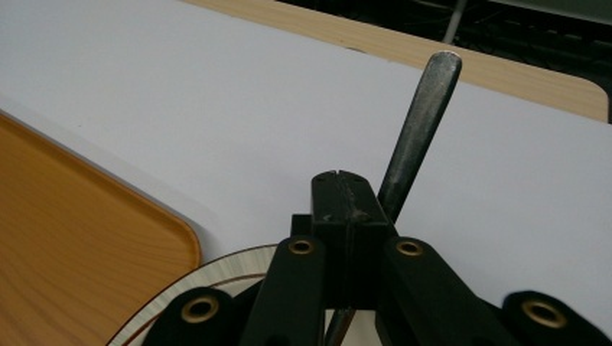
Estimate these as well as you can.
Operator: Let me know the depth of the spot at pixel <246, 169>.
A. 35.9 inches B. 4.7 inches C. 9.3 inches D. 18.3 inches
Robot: C.
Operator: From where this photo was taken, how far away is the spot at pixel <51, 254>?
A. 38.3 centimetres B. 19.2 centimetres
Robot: B.
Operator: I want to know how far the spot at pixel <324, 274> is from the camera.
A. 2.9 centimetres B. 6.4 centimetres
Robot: B.
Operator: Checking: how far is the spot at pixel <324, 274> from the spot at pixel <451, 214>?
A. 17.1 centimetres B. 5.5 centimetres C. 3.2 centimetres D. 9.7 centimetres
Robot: A.
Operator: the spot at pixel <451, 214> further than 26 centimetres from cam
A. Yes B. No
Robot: B.
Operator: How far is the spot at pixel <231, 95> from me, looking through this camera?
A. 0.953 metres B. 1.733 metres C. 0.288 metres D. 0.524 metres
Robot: C.
